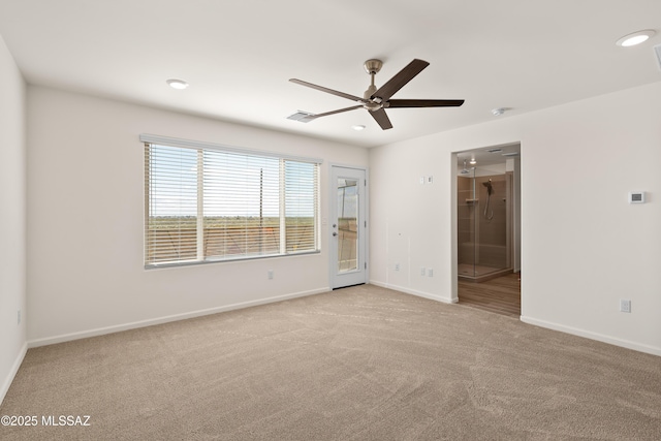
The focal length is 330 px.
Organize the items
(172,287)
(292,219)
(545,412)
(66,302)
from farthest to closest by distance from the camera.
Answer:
(292,219) > (172,287) > (66,302) > (545,412)

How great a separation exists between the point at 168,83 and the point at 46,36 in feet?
2.94

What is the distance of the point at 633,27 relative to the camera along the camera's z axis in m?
2.12

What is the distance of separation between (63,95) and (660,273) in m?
5.93

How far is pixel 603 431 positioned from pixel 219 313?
12.5 feet

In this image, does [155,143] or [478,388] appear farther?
[155,143]

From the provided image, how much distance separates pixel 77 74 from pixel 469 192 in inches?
268

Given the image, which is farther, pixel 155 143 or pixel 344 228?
pixel 344 228

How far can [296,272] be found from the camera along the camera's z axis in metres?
4.99

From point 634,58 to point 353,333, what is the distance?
11.2 ft

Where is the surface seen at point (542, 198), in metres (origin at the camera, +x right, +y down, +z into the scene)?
(2.44, -0.25, 3.74)

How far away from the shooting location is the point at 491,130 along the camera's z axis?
4227 millimetres

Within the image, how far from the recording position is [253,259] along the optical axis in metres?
4.55

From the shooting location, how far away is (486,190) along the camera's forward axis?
725 cm

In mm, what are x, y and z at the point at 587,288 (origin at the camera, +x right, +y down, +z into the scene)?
(2695, 716, 3424)

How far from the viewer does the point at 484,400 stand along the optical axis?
223cm

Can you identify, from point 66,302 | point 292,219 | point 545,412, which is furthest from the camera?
point 292,219

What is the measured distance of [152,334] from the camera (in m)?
3.48

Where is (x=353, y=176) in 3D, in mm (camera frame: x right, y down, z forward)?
(408, -779, 5723)

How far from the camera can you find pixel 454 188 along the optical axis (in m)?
4.75

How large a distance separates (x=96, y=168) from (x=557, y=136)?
4994 millimetres

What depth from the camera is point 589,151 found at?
3.39 meters

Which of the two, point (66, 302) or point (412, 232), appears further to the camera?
point (412, 232)
